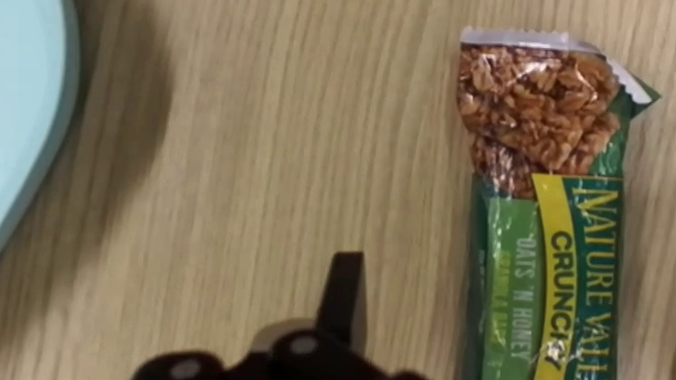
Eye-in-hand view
Operator: Is the spot at pixel (553, 294) less than 94 millimeters from the camera? (Y/N)
Robot: N
Operator: From this vantage point, how far off is the spot at pixel (643, 91), in mm? Roughly is fine. Reply in plain English.
Robot: The spot at pixel (643, 91) lies at roughly 164 millimeters from the camera.
Operator: Range to the green granola bar near (542, 262), in mm? Roughly is fine. Reply in plain English.
Robot: Looking through the camera, the green granola bar near (542, 262) is about 171 millimeters away.
